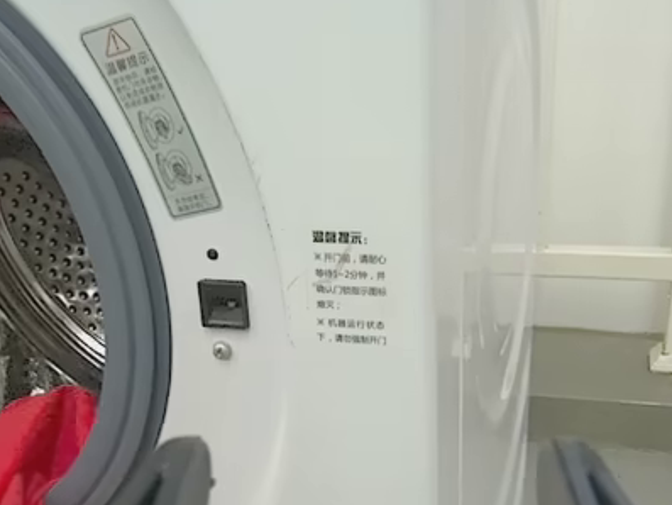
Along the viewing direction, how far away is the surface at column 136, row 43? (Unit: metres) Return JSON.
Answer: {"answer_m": 0.352}
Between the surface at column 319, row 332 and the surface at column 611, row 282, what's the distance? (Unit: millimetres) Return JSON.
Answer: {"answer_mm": 1072}
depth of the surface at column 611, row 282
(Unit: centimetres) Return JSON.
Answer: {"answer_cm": 131.7}
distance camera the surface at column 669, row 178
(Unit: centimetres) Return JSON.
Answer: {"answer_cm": 128.9}
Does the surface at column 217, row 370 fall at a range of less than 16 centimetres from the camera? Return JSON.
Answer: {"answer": false}
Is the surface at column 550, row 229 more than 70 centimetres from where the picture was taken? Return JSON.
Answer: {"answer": true}
